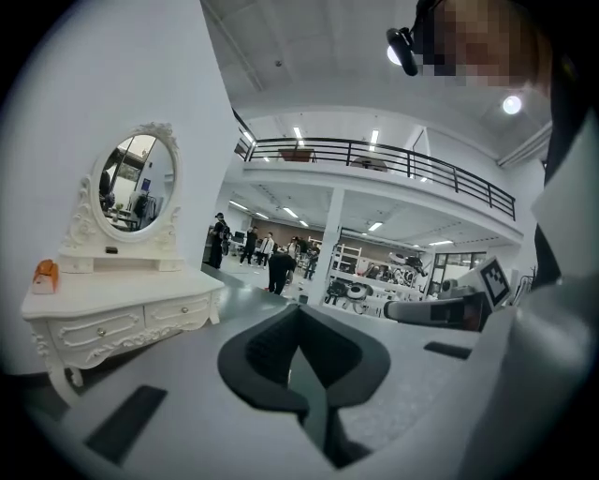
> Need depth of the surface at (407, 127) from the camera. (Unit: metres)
3.071 m
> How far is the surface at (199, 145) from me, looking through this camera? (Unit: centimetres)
78.9 cm
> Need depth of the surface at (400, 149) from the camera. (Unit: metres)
2.616 m
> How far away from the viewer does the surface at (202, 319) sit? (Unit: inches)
26.9 in
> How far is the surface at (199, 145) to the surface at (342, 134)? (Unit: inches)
209.5 in
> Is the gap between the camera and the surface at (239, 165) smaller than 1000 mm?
no
